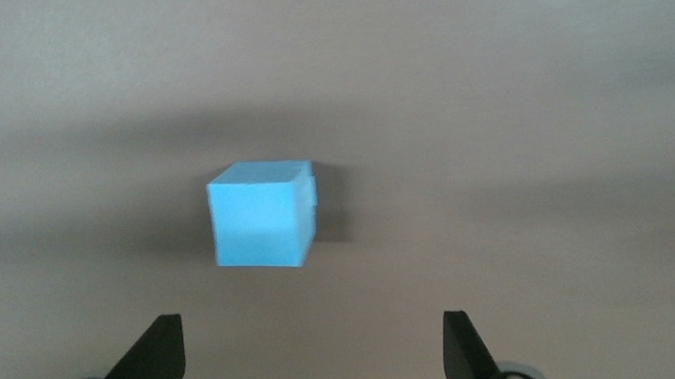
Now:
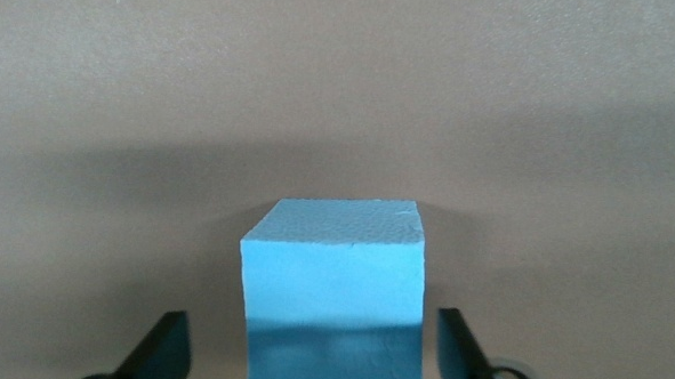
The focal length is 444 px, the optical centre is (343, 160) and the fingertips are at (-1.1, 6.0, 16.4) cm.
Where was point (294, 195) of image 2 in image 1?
[237, 159]
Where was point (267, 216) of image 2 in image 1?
[224, 172]
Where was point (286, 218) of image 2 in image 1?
[235, 172]
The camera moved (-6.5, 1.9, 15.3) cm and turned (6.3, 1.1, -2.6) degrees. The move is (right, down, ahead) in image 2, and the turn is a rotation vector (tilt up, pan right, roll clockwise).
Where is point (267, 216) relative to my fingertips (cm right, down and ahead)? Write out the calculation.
In image 1: (224, 172)
Lens distortion: small
Corrected for the turn = (224, 172) rotated by (-6.3, -1.1, 2.6) degrees = (212, 216)
Shift in x = 212 - 267 = -55 px
Pixels from centre = 212 - 343 = -131 px
Depth = (focal length * move right - pixels from centre * move ahead) / shift = (444 * (-6.5) - (-131) * 15.3) / (-55) = (-2886 - (-2004.3)) / (-55) = -881.7 / (-55) = 16.0 cm
Right of the camera = (x - centre x) * depth / focal length = (267 - 343) * 16.0 / 444 = -2.7 cm
Down from the camera = (y - centre y) * depth / focal length = (216 - 160) * 16.0 / 444 = 2.0 cm
From the fingertips = (right, down, depth) - fingertips = (-2.7, 2.0, 16.0) - (-1.1, 6.0, 16.4) = (-1.6, -4.0, -0.4) cm
Between the fingers? no
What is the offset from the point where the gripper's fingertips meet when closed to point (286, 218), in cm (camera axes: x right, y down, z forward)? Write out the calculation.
In image 1: (235, 172)
Lens distortion: small
Corrected for the turn = (235, 172) rotated by (-6.3, -1.1, 2.6) degrees = (223, 216)
Shift in x = 223 - 286 = -63 px
Pixels from centre = 223 - 343 = -120 px
Depth = (focal length * move right - pixels from centre * move ahead) / shift = (444 * (-6.5) - (-120) * 15.3) / (-63) = (-2886 - (-1836)) / (-63) = -1050 / (-63) = 16.7 cm
Right of the camera = (x - centre x) * depth / focal length = (286 - 343) * 16.7 / 444 = -2.1 cm
Down from the camera = (y - centre y) * depth / focal length = (218 - 160) * 16.7 / 444 = 2.2 cm
From the fingertips = (right, down, depth) - fingertips = (-2.1, 2.2, 16.7) - (-1.1, 6.0, 16.4) = (-1.0, -3.8, 0.3) cm
Between the fingers? no
